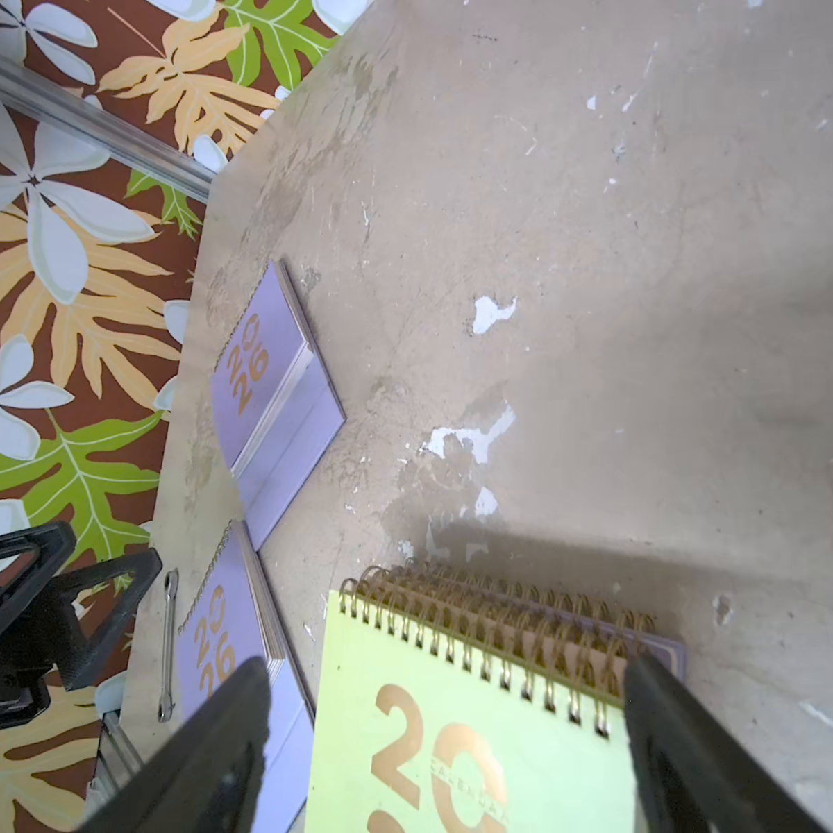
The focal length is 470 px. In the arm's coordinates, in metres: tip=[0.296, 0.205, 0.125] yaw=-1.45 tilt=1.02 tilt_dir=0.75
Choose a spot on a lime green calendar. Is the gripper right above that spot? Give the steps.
Lime green calendar: at (468, 730)
Where the gripper would land: (660, 633)
Error right in the image ≈ -0.047 m
Error up in the image ≈ -0.028 m
Image right, in the arm's axes = (cos(yaw), sin(yaw)) = (cos(-1.45), sin(-1.45)) = (0.121, -0.993)
Image up, in the arm's axes = (-sin(yaw), cos(yaw)) = (0.993, 0.121)
Move = error right × image right + error up × image up = -0.047 × (0.121, -0.993) + (-0.028) × (0.993, 0.121) = (-0.033, 0.043) m
Goal = tip + move = (0.296, 0.205) + (-0.033, 0.043) = (0.263, 0.248) m
Distance to move = √((-0.033)² + 0.043²) = 0.054 m
Lined up (within 0.02 m)? 0.054 ≥ 0.02, so no
